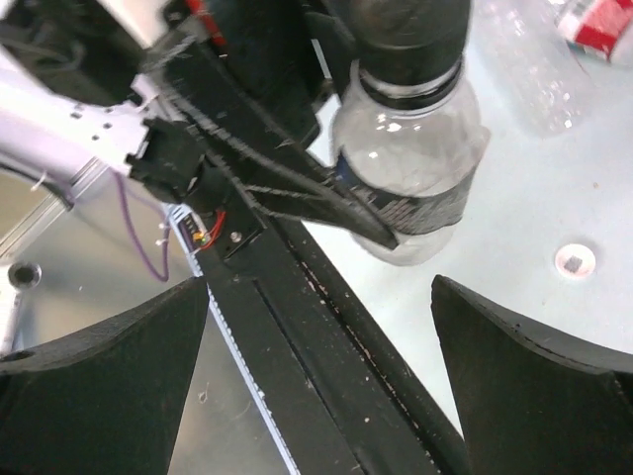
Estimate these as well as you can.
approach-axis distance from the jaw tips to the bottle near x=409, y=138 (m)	0.018
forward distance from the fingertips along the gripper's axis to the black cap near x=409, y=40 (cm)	1.4
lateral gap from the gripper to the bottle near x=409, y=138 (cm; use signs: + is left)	-2.9
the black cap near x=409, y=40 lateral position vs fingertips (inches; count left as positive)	-0.9
